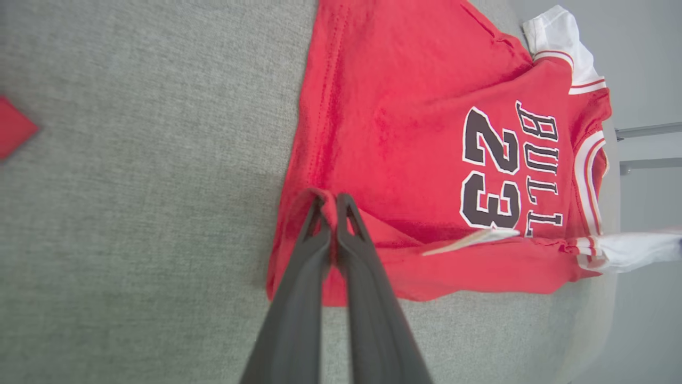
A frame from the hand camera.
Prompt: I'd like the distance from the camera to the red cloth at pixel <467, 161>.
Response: 20.4 cm.

